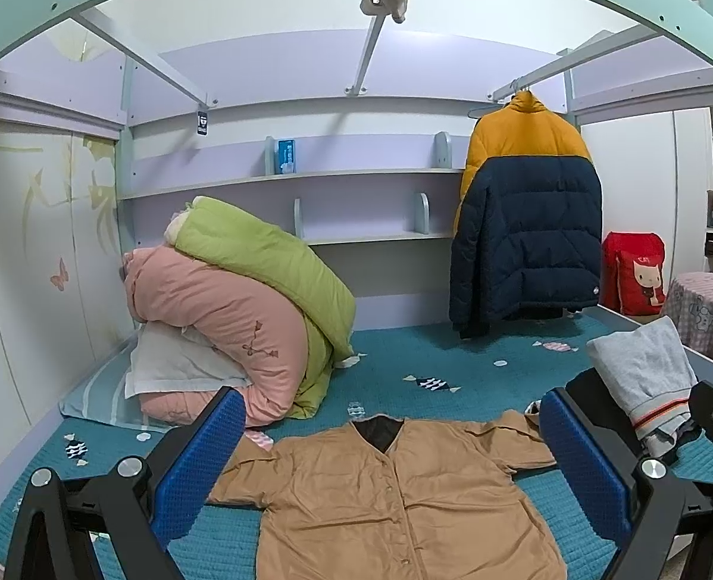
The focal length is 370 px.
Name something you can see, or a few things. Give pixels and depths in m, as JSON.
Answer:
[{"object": "teal bed mattress", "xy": [410, 357], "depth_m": 1.175}, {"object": "tan button-front jacket", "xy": [393, 518], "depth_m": 0.501}]

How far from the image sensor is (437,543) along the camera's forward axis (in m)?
0.441

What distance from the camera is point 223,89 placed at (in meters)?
1.150

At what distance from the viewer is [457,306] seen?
1110mm

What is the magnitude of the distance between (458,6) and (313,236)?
1.116 metres

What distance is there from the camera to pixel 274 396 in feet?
2.646

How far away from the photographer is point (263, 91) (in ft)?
3.817

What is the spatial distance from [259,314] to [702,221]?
2.127m

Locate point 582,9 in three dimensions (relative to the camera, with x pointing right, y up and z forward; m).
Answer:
(1.023, 1.343, 1.085)

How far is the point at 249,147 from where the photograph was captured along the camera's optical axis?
1224mm

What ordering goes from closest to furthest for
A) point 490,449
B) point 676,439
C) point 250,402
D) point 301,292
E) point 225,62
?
point 676,439 < point 490,449 < point 250,402 < point 301,292 < point 225,62

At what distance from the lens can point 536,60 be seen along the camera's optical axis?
45.29 inches

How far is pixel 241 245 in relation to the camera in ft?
3.008

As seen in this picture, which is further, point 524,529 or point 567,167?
point 567,167

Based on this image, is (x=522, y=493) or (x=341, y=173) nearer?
(x=522, y=493)

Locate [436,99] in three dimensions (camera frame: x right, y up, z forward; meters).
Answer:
(0.290, 0.725, 1.228)

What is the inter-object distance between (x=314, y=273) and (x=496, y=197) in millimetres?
564

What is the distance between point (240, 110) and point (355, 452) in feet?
3.955
